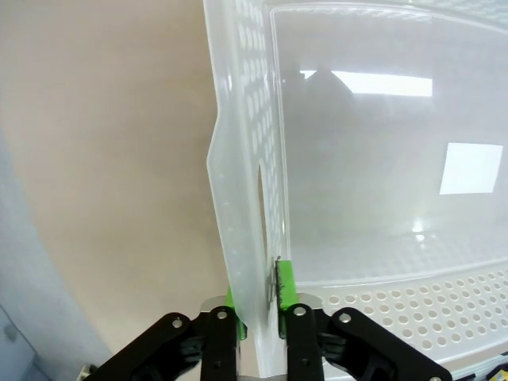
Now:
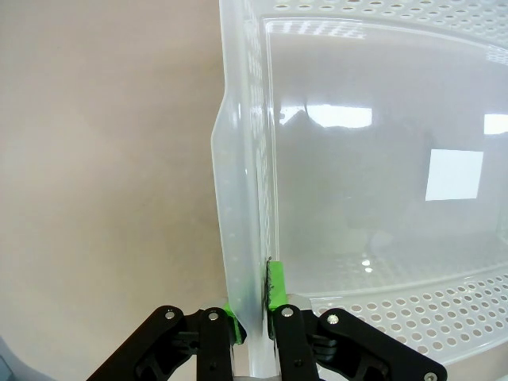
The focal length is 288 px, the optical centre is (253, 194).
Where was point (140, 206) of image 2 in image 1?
out of view
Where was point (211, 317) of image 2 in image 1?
on the gripper
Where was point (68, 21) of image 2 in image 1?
out of view
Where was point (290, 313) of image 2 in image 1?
on the gripper
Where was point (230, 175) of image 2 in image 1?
moved
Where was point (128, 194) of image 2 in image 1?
out of view
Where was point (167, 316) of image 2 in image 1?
on the gripper
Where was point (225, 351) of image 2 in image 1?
on the gripper
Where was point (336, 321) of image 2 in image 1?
on the gripper
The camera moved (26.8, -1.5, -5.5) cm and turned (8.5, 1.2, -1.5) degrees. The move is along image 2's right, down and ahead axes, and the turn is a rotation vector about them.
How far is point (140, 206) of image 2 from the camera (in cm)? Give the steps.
Same point in image 1: out of view, so can't triangulate
Estimated depth ≈ 19.8 cm
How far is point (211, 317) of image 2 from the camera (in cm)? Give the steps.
Same point in image 1: it moves with the camera, so can't triangulate
Estimated depth ≈ 10.0 cm
